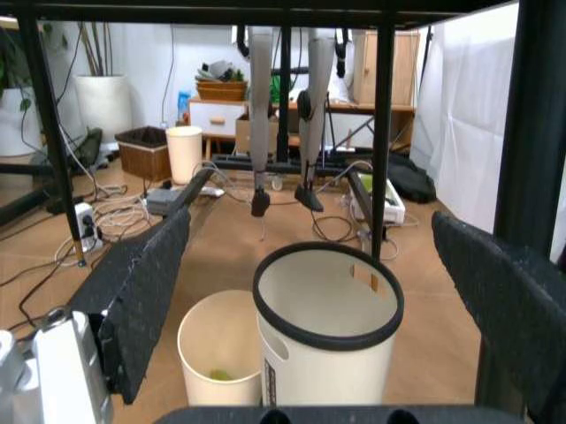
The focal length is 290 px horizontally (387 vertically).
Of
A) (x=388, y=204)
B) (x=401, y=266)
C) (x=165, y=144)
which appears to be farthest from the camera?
(x=165, y=144)

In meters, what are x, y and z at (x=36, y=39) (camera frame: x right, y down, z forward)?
(-0.773, -0.414, 0.888)

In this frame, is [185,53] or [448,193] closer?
[448,193]

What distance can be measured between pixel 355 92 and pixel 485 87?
1052mm

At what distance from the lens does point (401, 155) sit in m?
2.19

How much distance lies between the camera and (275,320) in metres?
0.35

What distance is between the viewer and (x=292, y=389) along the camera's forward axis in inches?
14.48

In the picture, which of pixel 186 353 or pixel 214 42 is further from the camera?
pixel 214 42

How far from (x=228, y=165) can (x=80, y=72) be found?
5.778 feet

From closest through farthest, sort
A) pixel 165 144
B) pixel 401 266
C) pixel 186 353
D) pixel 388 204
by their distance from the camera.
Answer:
pixel 186 353 < pixel 401 266 < pixel 388 204 < pixel 165 144

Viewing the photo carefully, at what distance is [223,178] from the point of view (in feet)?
6.82

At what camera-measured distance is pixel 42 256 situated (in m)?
1.24

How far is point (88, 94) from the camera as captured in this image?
85.46 inches

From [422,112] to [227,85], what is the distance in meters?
1.42

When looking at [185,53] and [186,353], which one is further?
[185,53]

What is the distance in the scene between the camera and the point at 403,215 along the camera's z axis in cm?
156.9

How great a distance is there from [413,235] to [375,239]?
599 millimetres

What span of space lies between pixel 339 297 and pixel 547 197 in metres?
0.32

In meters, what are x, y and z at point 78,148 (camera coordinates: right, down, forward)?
(-1.488, -0.360, 2.063)

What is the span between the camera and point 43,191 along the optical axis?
1.62m

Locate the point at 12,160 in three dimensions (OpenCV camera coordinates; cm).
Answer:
(-222.1, -33.5, 232.4)

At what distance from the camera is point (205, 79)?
2.22 meters

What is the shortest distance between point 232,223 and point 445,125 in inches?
50.20
